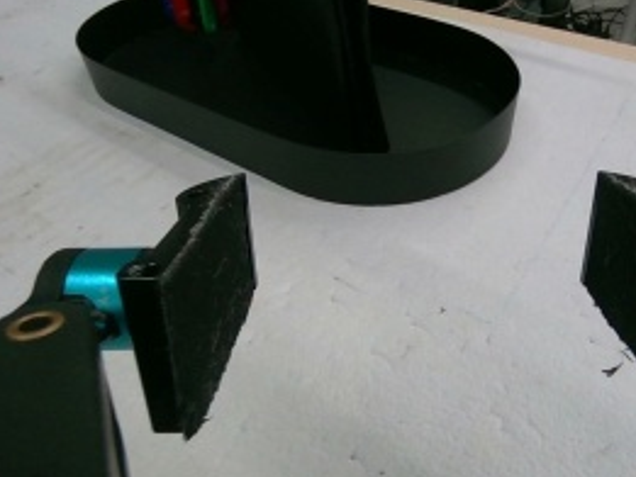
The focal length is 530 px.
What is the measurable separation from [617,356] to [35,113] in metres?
0.34

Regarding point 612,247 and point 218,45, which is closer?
point 612,247

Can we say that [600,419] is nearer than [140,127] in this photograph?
Yes

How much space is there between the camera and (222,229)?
0.10 m

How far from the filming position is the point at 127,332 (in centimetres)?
8.5

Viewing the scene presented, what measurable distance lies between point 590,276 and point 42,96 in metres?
0.36

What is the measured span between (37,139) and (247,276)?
262 millimetres

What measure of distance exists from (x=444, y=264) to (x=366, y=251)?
34 mm

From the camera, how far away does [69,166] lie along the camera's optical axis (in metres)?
0.30

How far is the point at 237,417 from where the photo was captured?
17.7 cm

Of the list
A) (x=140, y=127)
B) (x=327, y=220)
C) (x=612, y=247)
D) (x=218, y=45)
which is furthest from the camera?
(x=218, y=45)

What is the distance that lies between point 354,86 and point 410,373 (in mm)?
128

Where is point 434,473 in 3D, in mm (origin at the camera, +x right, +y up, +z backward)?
(35, -70, -155)

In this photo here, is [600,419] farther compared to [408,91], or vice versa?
[408,91]

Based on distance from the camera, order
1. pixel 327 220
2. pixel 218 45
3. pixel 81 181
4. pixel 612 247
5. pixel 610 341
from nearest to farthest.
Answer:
pixel 612 247 < pixel 610 341 < pixel 327 220 < pixel 81 181 < pixel 218 45

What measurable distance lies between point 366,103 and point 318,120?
0.205 feet

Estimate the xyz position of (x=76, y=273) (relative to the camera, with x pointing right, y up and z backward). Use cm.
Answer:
(-3.8, -0.6, -8.8)

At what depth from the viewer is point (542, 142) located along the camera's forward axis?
10.85 inches

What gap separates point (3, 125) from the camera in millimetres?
337

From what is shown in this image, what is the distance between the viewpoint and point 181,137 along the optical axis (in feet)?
1.00

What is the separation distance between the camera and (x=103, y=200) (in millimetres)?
271

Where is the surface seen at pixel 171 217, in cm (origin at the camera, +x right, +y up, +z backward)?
(-6.7, 1.0, -25.7)

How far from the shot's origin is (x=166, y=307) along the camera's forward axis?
7.6cm
